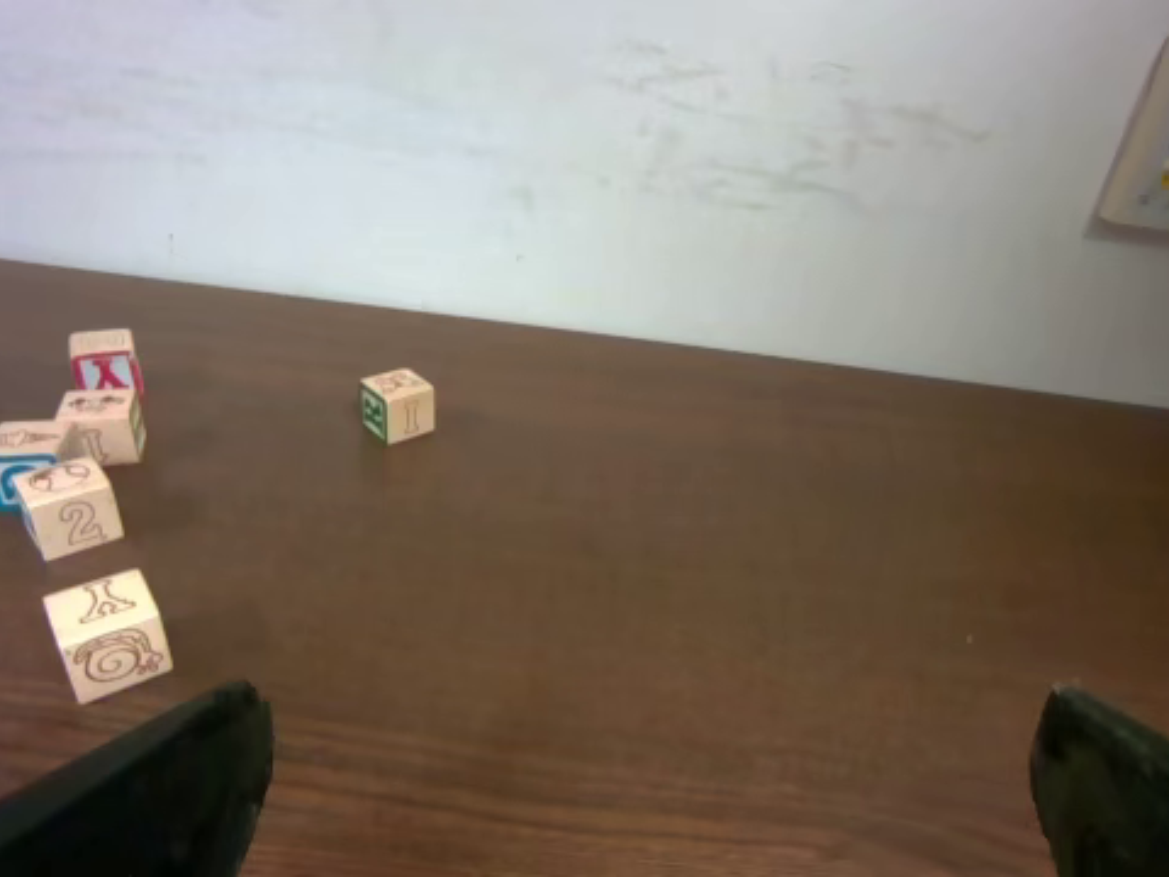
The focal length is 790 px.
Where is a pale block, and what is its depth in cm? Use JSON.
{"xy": [74, 522], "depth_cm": 33.5}
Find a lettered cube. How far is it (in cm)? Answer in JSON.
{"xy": [105, 622], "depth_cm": 27.3}
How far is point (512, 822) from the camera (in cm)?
26.0
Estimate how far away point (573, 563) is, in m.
0.379
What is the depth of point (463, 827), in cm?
25.6
